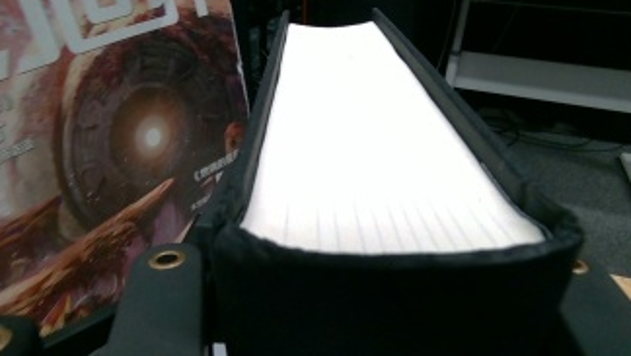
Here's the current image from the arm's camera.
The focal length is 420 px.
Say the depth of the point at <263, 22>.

Estimated at 177 cm.

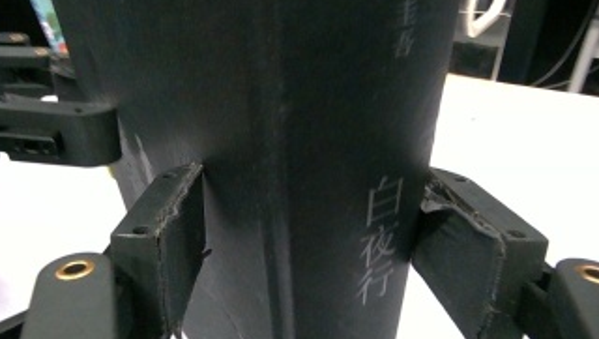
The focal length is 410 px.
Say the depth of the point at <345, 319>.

Estimated at 10 cm.

